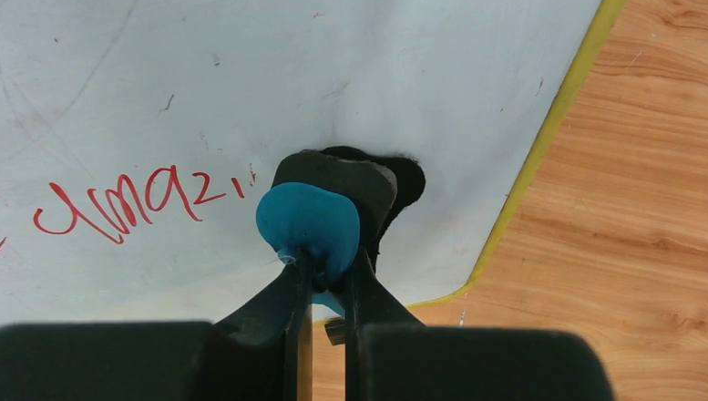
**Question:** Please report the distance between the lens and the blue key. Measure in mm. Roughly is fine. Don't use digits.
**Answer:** No blue key visible.

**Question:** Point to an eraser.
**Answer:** (308,227)

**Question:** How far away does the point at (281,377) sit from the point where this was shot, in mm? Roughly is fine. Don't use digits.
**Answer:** Sixty-seven millimetres.

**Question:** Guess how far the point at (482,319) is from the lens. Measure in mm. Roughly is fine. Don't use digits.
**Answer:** Two hundred eighty-one millimetres.

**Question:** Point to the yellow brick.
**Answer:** No yellow brick visible.

